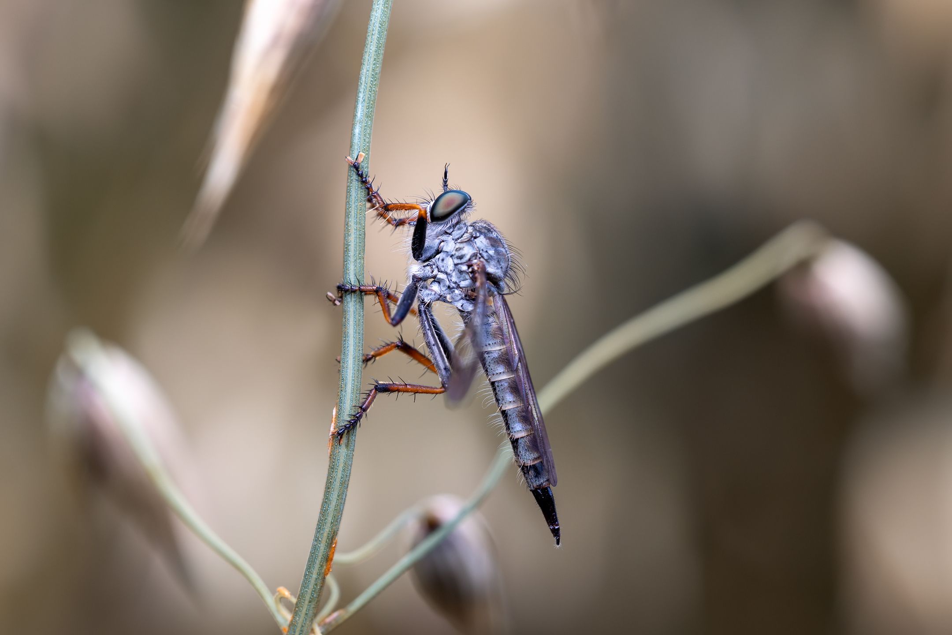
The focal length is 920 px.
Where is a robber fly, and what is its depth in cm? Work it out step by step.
Position in the image: (482, 312)
Edges: (362, 152), (556, 543)
Size in pixels = √((556 − 362)² + (543 − 152)²) = 436 px
Real size ≈ 1.9 cm
Distance = focal length × real size ÷ size in pixels = 920 × 1.9 ÷ 436 = 4.0 cm
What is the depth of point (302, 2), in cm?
2.8
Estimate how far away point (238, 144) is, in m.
0.027
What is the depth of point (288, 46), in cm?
2.8
